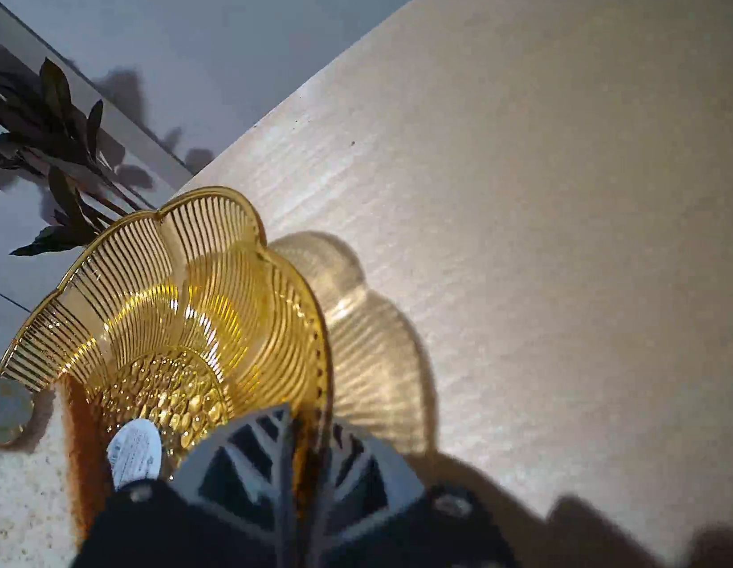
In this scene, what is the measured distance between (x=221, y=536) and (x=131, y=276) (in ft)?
0.52

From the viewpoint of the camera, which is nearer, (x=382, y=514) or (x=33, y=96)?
(x=382, y=514)

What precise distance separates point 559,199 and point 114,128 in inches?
63.39

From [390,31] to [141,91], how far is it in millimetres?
1515

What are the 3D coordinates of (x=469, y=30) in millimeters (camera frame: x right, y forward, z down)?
(51, 203, -120)

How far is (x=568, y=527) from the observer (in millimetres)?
81

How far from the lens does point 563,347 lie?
0.10 meters

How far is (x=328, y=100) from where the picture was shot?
25.0 cm

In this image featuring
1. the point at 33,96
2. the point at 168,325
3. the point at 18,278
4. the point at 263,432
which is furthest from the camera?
the point at 18,278

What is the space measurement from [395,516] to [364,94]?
20.9cm

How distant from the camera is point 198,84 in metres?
1.44

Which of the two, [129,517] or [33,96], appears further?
[33,96]

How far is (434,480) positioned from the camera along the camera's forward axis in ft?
0.33

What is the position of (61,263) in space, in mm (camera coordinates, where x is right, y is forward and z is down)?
(-1431, 1821, -99)

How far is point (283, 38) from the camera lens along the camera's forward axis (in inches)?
54.69

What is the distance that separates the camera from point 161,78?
4.589 ft

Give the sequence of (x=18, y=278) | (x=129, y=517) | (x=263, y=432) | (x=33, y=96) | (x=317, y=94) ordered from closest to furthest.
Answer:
(x=129, y=517), (x=263, y=432), (x=317, y=94), (x=33, y=96), (x=18, y=278)

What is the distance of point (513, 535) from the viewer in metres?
0.09

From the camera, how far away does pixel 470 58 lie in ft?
0.62

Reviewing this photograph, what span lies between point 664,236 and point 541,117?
63 millimetres

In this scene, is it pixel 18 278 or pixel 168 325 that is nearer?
pixel 168 325

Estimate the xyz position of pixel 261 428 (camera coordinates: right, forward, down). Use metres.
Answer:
(-0.022, 0.093, 0.032)

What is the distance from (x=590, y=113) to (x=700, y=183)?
0.04 metres
